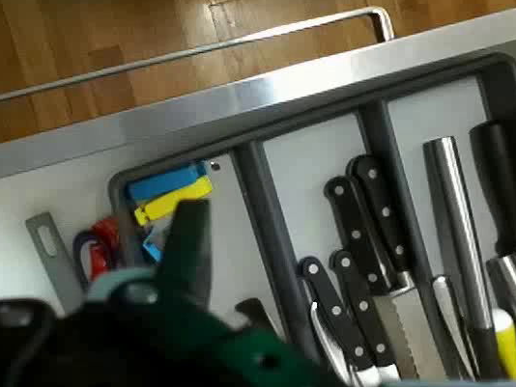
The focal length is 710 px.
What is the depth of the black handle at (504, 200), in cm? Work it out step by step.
Actual size ≈ 11.2 cm
Endpoints: (487, 121), (515, 250)
Apparent size = √((515 - 487)² + (250 - 121)²) = 132 px
Depth = focal length · actual size / apparent size = 710 · 11.2 / 132 = 60.2 cm
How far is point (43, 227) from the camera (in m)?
0.553
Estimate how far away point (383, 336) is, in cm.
58.4
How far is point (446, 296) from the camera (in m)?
0.600
